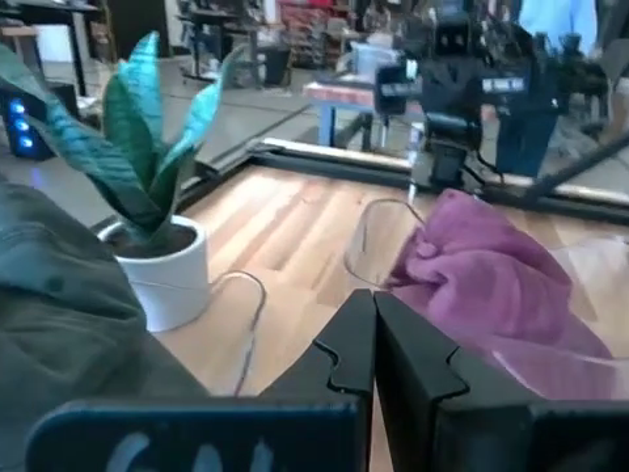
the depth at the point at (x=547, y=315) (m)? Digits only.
0.309

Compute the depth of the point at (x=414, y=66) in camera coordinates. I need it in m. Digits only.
0.543

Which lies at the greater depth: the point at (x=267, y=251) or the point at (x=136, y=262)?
point at (x=267, y=251)

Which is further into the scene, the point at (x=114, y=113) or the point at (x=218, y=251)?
point at (x=218, y=251)

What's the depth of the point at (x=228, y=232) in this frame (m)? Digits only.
0.605

